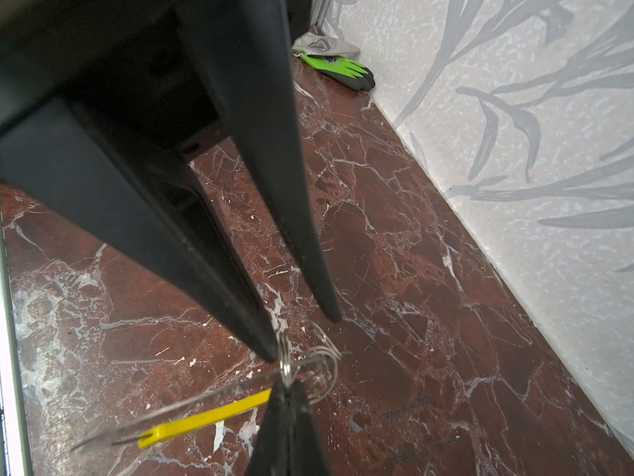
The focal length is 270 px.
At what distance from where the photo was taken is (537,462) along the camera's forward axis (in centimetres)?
41.4

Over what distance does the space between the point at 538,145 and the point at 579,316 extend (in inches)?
11.24

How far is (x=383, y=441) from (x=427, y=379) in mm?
107

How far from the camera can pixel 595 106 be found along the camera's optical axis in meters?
0.448

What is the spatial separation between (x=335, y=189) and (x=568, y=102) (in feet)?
1.215

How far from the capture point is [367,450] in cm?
32.6

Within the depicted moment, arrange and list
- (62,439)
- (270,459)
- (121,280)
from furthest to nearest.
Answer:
(121,280)
(62,439)
(270,459)

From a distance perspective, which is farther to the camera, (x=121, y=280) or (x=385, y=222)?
(x=385, y=222)

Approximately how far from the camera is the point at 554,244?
52.4 centimetres

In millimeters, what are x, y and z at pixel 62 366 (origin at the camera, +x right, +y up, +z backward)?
(-257, -121, -239)

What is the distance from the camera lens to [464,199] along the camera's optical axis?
0.619 m

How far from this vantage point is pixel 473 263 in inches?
21.65

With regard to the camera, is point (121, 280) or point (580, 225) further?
point (580, 225)

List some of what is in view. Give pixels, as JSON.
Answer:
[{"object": "keyring", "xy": [319, 354]}, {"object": "yellow strip", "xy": [202, 419]}]

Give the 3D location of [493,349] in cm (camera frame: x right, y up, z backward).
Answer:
(28.4, -17.0, -47.5)

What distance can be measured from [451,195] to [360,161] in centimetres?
22.8

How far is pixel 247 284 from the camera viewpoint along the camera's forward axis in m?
0.092

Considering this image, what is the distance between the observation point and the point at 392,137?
64.2cm
